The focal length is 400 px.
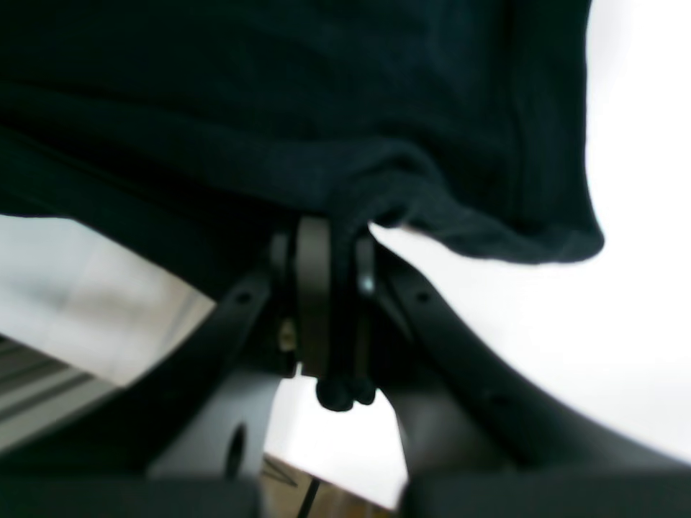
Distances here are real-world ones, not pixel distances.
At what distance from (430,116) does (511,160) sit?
0.105ft

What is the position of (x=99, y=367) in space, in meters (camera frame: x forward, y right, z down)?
(0.208, -0.133, 0.058)

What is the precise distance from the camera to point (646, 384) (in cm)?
16.8

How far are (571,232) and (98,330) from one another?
22.7 cm

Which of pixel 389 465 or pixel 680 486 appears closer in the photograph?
pixel 680 486

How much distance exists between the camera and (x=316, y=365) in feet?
0.336

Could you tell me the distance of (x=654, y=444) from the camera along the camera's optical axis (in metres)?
0.170

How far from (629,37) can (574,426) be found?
0.555ft

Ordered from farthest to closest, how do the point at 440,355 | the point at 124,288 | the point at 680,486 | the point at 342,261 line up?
the point at 124,288, the point at 342,261, the point at 440,355, the point at 680,486

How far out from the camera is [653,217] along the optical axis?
16.1cm

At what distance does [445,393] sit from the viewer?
6.2 cm

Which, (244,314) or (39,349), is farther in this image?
(39,349)

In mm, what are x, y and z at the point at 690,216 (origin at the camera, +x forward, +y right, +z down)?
(159, 136, -17)

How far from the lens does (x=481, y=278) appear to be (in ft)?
0.574

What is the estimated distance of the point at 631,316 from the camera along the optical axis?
16.7cm

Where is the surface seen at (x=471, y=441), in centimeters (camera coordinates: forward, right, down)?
(5.7, 1.8, 2.6)

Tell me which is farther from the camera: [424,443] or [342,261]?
[342,261]

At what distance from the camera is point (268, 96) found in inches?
5.89

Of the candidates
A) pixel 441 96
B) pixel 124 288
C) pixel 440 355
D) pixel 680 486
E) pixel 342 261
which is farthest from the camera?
pixel 124 288

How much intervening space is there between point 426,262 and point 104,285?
16.6 centimetres

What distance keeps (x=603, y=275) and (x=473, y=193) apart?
7.2 cm

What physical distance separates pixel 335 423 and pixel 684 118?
195 millimetres

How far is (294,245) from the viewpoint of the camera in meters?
0.102
